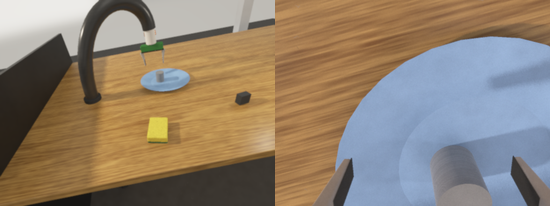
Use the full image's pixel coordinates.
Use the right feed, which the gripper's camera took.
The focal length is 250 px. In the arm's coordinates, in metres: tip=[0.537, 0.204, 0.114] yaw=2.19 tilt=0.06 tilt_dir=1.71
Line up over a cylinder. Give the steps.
Cylinder: at (457, 178)
Going straight down, the gripper lands at: (422, 111)
Error right in the image: about 0.023 m
Error up in the image: about -0.037 m
Image right, in the arm's axes = (cos(yaw), sin(yaw)) = (cos(2.19), sin(2.19)) = (-0.580, 0.814)
Image up, in the arm's axes = (-sin(yaw), cos(yaw)) = (-0.814, -0.580)
Move = error right * image right + error up * image up = 0.023 * (-0.580, 0.814) + (-0.037) * (-0.814, -0.580) = (0.017, 0.040) m
Goal = tip + move = (0.537, 0.204) + (0.017, 0.040) = (0.554, 0.244) m
Distance to move = sqrt(0.017^2 + 0.040^2) = 0.043 m
Lined up before moving (within 0.02 m)? 0.043 >= 0.02, so no
